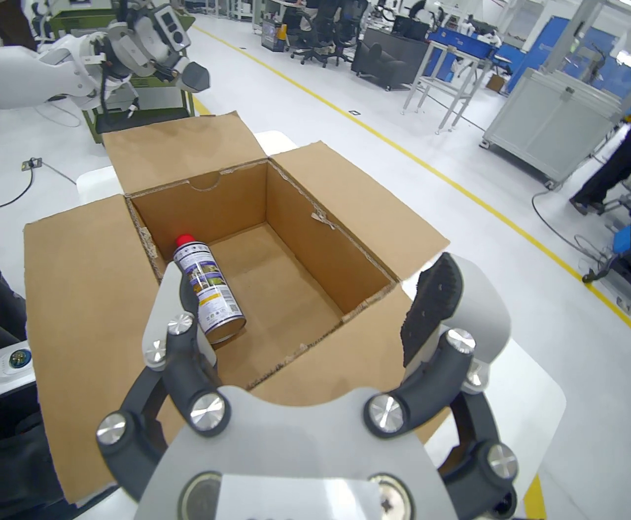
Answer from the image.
the depth at pixel (x=209, y=23)?
4.27 meters.
Which is the far one, pixel (x=482, y=187) or pixel (x=206, y=287)?
Pixel (x=482, y=187).
What's the distance from my viewpoint to pixel (x=385, y=148)?
2.25 meters.
Could you estimate how far pixel (x=255, y=71) is from the camera?
2.99 meters.
